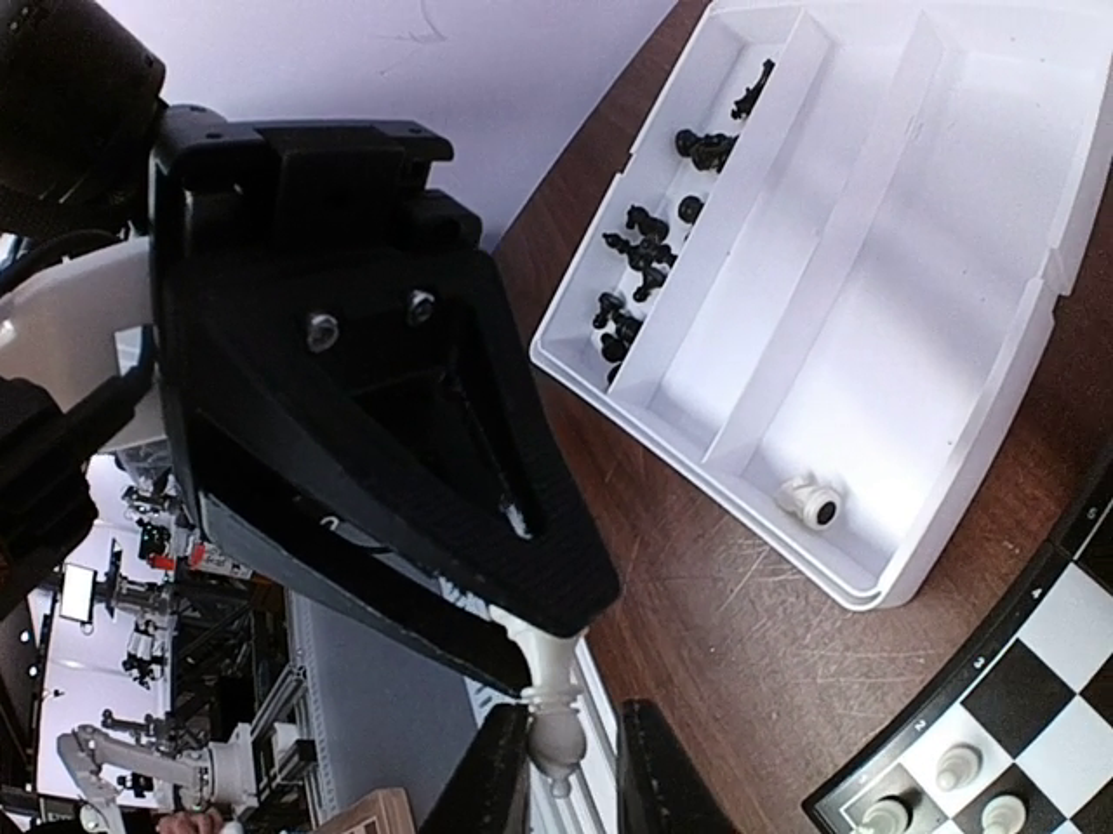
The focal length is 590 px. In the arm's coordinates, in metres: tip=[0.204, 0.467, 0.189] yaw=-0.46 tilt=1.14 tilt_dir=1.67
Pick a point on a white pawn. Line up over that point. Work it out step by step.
White pawn: at (960, 765)
Where the gripper would land: (574, 728)
Error right in the image ≈ 0.027 m
Error up in the image ≈ -0.036 m
Image right, in the arm's axes = (cos(yaw), sin(yaw)) = (cos(-0.46), sin(-0.46)) = (0.896, -0.444)
Image up, in the arm's axes = (-sin(yaw), cos(yaw)) = (0.444, 0.896)
Move = error right × image right + error up × image up = 0.027 × (0.896, -0.444) + (-0.036) × (0.444, 0.896) = (0.008, -0.044) m
Target = tip + move = (0.204, 0.467) + (0.008, -0.044) = (0.212, 0.423) m
Length of the move = √(0.008² + (-0.044)²) = 0.045 m
Lined up before the move (within 0.02 m)? 0.045 ≥ 0.02, so no
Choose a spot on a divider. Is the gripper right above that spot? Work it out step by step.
Divider: at (778, 364)
Where the gripper would land: (574, 728)
Error right in the image ≈ -0.024 m (measured parallel to the ground, though from here the point appears right of the landing spot)
Error up in the image ≈ 0.142 m
Image right, in the arm's axes = (cos(yaw), sin(yaw)) = (cos(-0.46), sin(-0.46)) = (0.896, -0.444)
Image up, in the arm's axes = (-sin(yaw), cos(yaw)) = (0.444, 0.896)
Move = error right × image right + error up × image up = -0.024 × (0.896, -0.444) + 0.142 × (0.444, 0.896) = (0.042, 0.138) m
Target = tip + move = (0.204, 0.467) + (0.042, 0.138) = (0.246, 0.605) m
Length of the move = √(0.042² + 0.138²) = 0.144 m
Lined up (within 0.02 m)? 0.144 ≥ 0.02, so no
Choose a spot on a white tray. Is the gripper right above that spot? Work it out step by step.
White tray: at (847, 325)
Where the gripper would land: (574, 728)
Error right in the image ≈ 0.009 m
Error up in the image ≈ 0.155 m
Image right, in the arm's axes = (cos(yaw), sin(yaw)) = (cos(-0.46), sin(-0.46)) = (0.896, -0.444)
Image up, in the arm's axes = (-sin(yaw), cos(yaw)) = (0.444, 0.896)
Move = error right × image right + error up × image up = 0.009 × (0.896, -0.444) + 0.155 × (0.444, 0.896) = (0.077, 0.135) m
Target = tip + move = (0.204, 0.467) + (0.077, 0.135) = (0.281, 0.602) m
Length of the move = √(0.077² + 0.135²) = 0.155 m
Lined up (within 0.02 m)? 0.155 ≥ 0.02, so no
